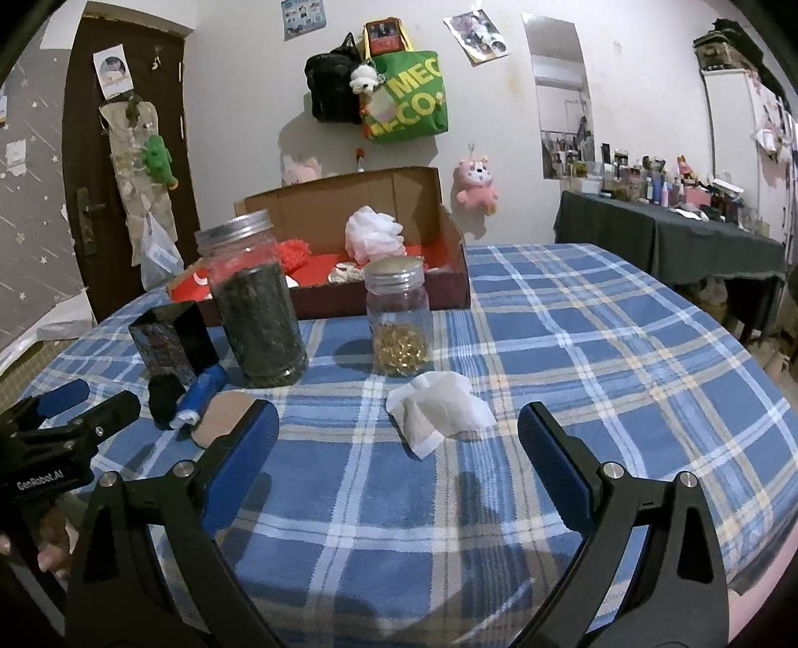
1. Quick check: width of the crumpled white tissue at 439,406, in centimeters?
5 cm
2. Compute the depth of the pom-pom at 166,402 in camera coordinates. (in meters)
0.17 m
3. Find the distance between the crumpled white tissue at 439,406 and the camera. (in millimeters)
163 mm
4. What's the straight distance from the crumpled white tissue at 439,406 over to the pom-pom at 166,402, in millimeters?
189 mm
